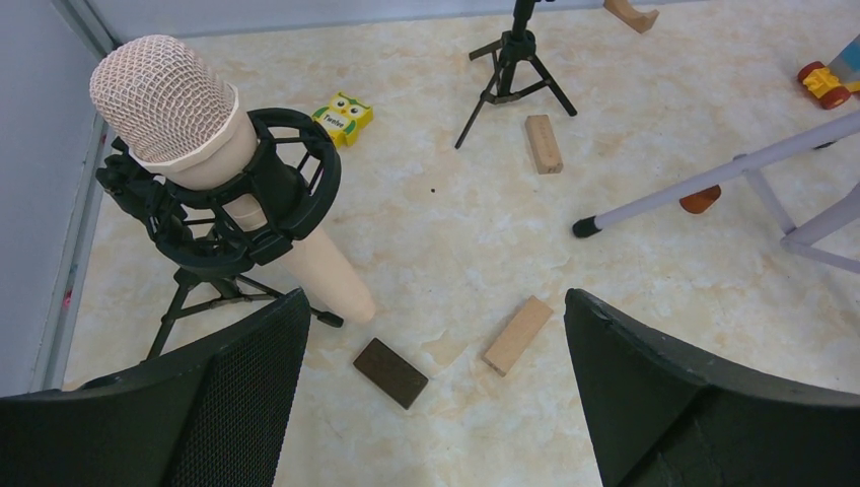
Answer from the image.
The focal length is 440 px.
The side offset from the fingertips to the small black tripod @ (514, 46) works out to 3.1in right.
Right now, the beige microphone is 4.8in from the gripper tips.
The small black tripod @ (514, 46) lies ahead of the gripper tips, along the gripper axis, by 14.4in.
